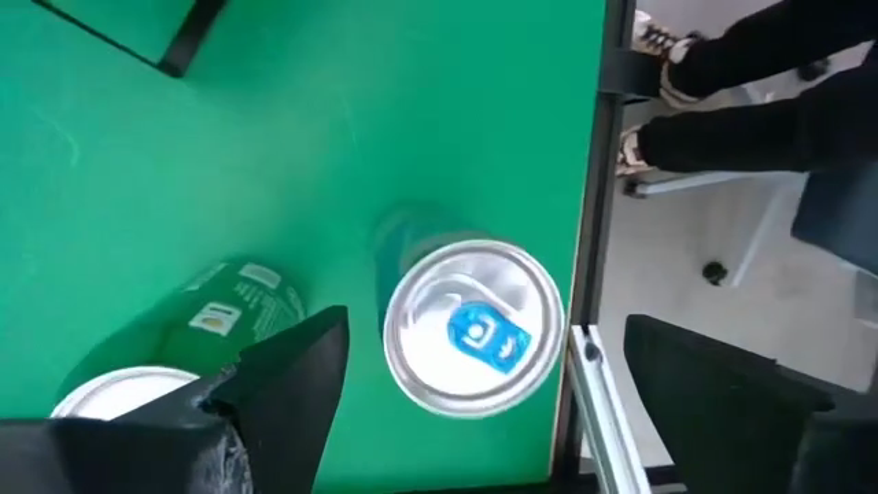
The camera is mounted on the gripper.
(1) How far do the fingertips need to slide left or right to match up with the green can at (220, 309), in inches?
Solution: Left by 3.4 inches
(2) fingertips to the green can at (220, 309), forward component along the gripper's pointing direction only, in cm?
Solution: 3.7 centimeters
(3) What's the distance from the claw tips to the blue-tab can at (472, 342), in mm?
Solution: 7 millimeters
